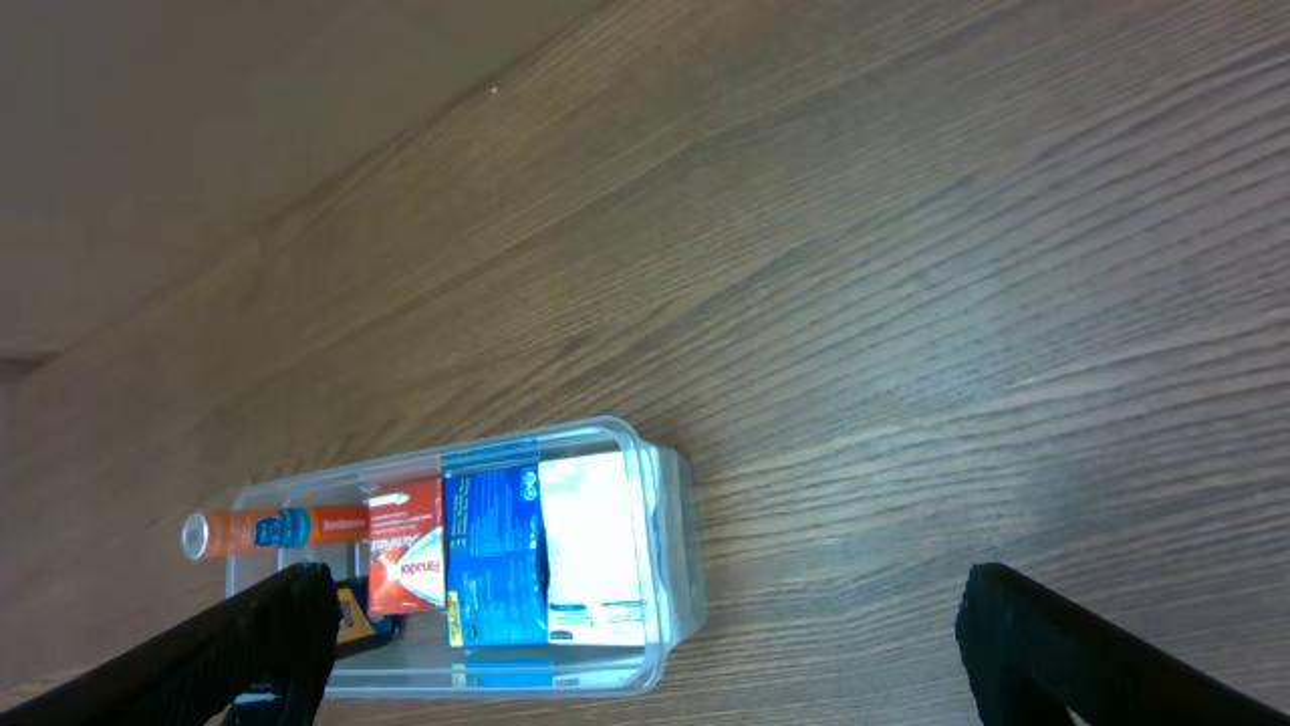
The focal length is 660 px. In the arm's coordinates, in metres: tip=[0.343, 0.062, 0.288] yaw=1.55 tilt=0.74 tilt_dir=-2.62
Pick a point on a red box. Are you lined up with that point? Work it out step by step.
Red box: at (406, 507)
Where the gripper would land, going straight down: (872, 515)
Offset right in the image ≈ -0.312 m
Offset up in the image ≈ 0.000 m
Image right, in the arm's axes = (cos(yaw), sin(yaw)) = (cos(1.55), sin(1.55)) = (0.021, 1.000)
Image up, in the arm's axes = (-sin(yaw), cos(yaw)) = (-1.000, 0.021)
Move = offset right · image right + offset up · image up = -0.312 · (0.021, 1.000) + 0.000 · (-1.000, 0.021) = (-0.007, -0.312) m
Goal = tip + move = (0.343, 0.062) + (-0.007, -0.312) = (0.336, -0.250) m
Length of the move = √((-0.007)² + (-0.312)²) = 0.312 m
Lined up (within 0.02 m)? 0.312 ≥ 0.02, so no
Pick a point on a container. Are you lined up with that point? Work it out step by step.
Container: at (414, 668)
Where the gripper would land, going straight down: (872, 515)
Offset right in the image ≈ -0.279 m
Offset up in the image ≈ -0.100 m
Image right, in the arm's axes = (cos(yaw), sin(yaw)) = (cos(1.55), sin(1.55)) = (0.021, 1.000)
Image up, in the arm's axes = (-sin(yaw), cos(yaw)) = (-1.000, 0.021)
Move = offset right · image right + offset up · image up = -0.279 · (0.021, 1.000) + (-0.100) · (-1.000, 0.021) = (0.094, -0.281) m
Goal = tip + move = (0.343, 0.062) + (0.094, -0.281) = (0.437, -0.219) m
Length of the move = √(0.094² + (-0.281)²) = 0.296 m
Lined up (within 0.02 m)? 0.296 ≥ 0.02, so no
